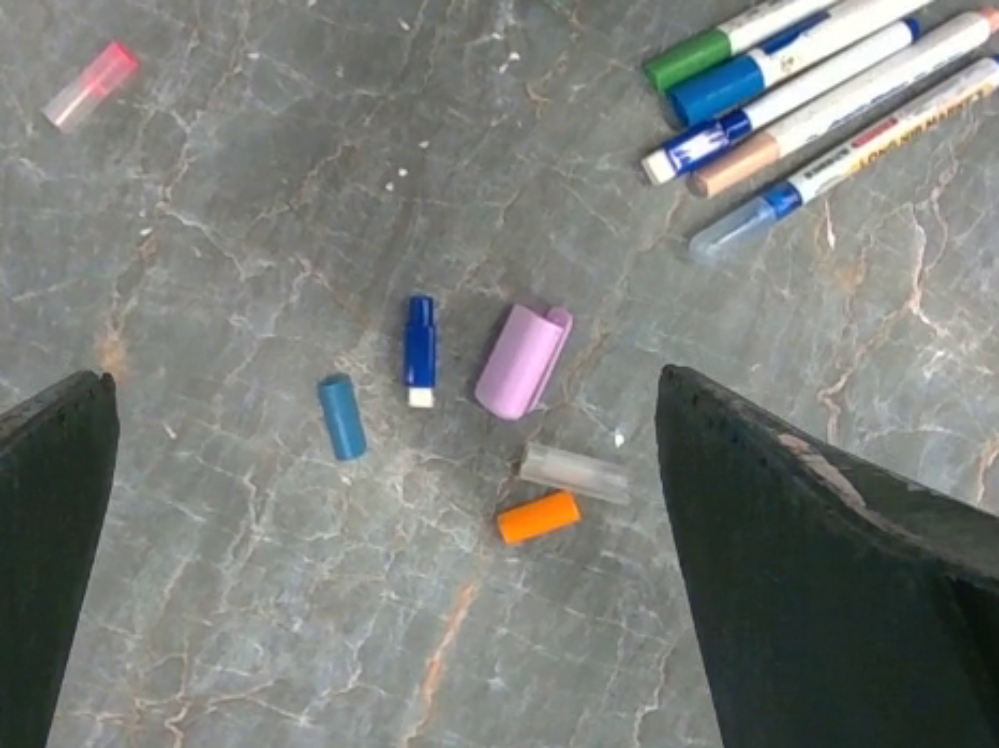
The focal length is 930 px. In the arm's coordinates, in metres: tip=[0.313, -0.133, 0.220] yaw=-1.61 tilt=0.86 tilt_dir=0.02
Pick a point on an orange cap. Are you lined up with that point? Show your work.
Orange cap: at (552, 513)
Spot straight below the gripper: (428, 304)
Gap right in the image ~ 0.047 m
Gap up in the image ~ -0.080 m
Image right, in the arm's axes = (cos(yaw), sin(yaw)) = (cos(-1.61), sin(-1.61)) = (-0.039, -0.999)
Image up, in the arm's axes = (-sin(yaw), cos(yaw)) = (0.999, -0.039)
Move = gap right * image right + gap up * image up = 0.047 * (-0.039, -0.999) + (-0.080) * (0.999, -0.039) = (-0.082, -0.044) m
Goal = tip + move = (0.313, -0.133) + (-0.082, -0.044) = (0.231, -0.177) m
Length of the move = sqrt((-0.082)**2 + (-0.044)**2) = 0.093 m
Lined up (within 0.02 m)? 0.093 >= 0.02, so no
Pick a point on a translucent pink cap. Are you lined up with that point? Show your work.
Translucent pink cap: at (110, 69)
Spot straight below the gripper: (428, 304)
Gap right in the image ~ -0.119 m
Gap up in the image ~ 0.090 m
Image right, in the arm's axes = (cos(yaw), sin(yaw)) = (cos(-1.61), sin(-1.61)) = (-0.039, -0.999)
Image up, in the arm's axes = (-sin(yaw), cos(yaw)) = (0.999, -0.039)
Move = gap right * image right + gap up * image up = -0.119 * (-0.039, -0.999) + 0.090 * (0.999, -0.039) = (0.095, 0.115) m
Goal = tip + move = (0.313, -0.133) + (0.095, 0.115) = (0.408, -0.018) m
Length of the move = sqrt(0.095**2 + 0.115**2) = 0.149 m
Lined up (within 0.02 m)? 0.149 >= 0.02, so no
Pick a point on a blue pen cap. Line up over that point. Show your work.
Blue pen cap: at (337, 386)
Spot straight below the gripper: (428, 304)
Gap right in the image ~ -0.034 m
Gap up in the image ~ -0.031 m
Image right, in the arm's axes = (cos(yaw), sin(yaw)) = (cos(-1.61), sin(-1.61)) = (-0.039, -0.999)
Image up, in the arm's axes = (-sin(yaw), cos(yaw)) = (0.999, -0.039)
Move = gap right * image right + gap up * image up = -0.034 * (-0.039, -0.999) + (-0.031) * (0.999, -0.039) = (-0.030, 0.035) m
Goal = tip + move = (0.313, -0.133) + (-0.030, 0.035) = (0.283, -0.098) m
Length of the move = sqrt((-0.030)**2 + 0.035**2) = 0.046 m
Lined up before moving (within 0.02 m)? 0.046 >= 0.02, so no
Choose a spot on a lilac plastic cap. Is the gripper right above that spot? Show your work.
Lilac plastic cap: at (522, 365)
Spot straight below the gripper: (428, 304)
Gap right in the image ~ 0.035 m
Gap up in the image ~ -0.022 m
Image right, in the arm's axes = (cos(yaw), sin(yaw)) = (cos(-1.61), sin(-1.61)) = (-0.039, -0.999)
Image up, in the arm's axes = (-sin(yaw), cos(yaw)) = (0.999, -0.039)
Move = gap right * image right + gap up * image up = 0.035 * (-0.039, -0.999) + (-0.022) * (0.999, -0.039) = (-0.023, -0.034) m
Goal = tip + move = (0.313, -0.133) + (-0.023, -0.034) = (0.290, -0.167) m
Length of the move = sqrt((-0.023)**2 + (-0.034)**2) = 0.041 m
Lined up (within 0.02 m)? 0.041 >= 0.02, so no
